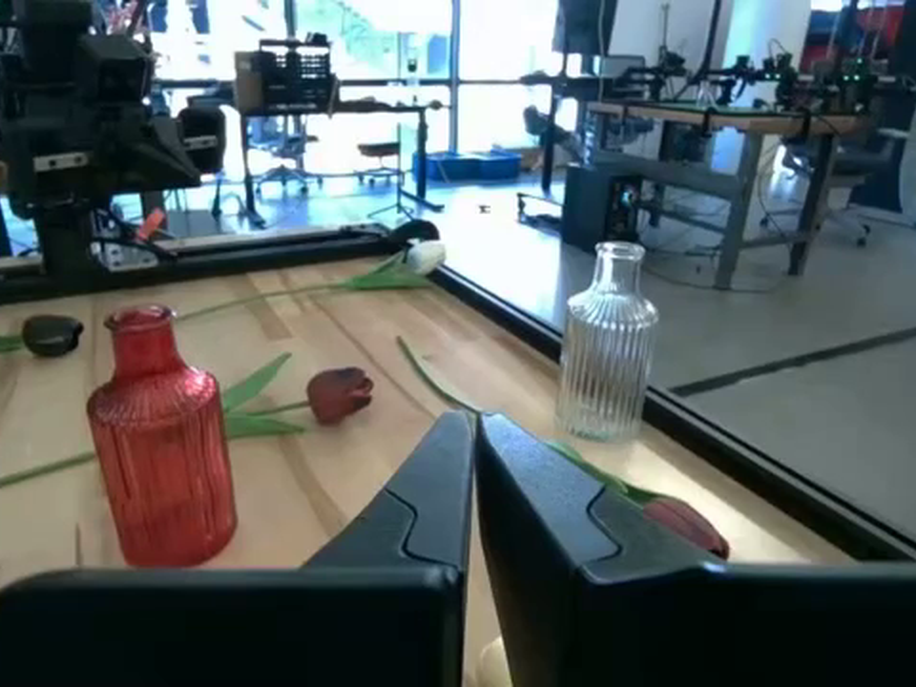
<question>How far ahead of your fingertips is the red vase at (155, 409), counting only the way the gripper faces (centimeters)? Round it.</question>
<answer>15</answer>
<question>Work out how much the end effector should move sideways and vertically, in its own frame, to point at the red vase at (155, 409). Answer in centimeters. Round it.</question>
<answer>13 to the left, 7 down</answer>
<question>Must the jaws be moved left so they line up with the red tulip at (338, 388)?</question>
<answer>yes</answer>
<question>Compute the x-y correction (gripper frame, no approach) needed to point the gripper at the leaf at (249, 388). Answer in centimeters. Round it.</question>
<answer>14 to the left, 13 down</answer>
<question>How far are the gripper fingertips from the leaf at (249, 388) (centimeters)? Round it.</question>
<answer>36</answer>
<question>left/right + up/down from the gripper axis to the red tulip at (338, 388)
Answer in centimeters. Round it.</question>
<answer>7 to the left, 12 down</answer>
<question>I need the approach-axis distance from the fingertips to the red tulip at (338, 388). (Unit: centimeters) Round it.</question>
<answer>28</answer>
